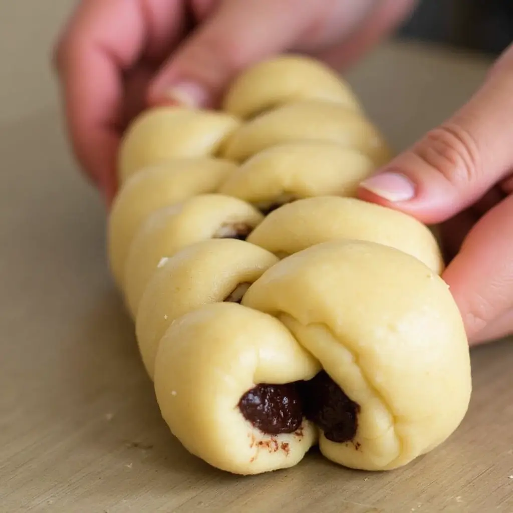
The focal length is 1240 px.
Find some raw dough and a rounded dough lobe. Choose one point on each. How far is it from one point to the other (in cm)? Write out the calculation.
Raw dough: pixel (296, 311), depth ≈ 33.3 cm
Rounded dough lobe: pixel (376, 344), depth ≈ 32.6 cm
Difference across the image ≈ 2.3 cm
Depth difference = 33.3 - 32.6 = 0.7 cm
Straight-line distance = √(difference across the image² + depth difference²) = √(2.3² + 0.7²) = 2.4 cm
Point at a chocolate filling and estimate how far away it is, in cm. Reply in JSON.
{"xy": [300, 405], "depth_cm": 34.7}
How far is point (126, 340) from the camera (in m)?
0.445
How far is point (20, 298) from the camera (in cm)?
48.6
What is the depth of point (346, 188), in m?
0.396
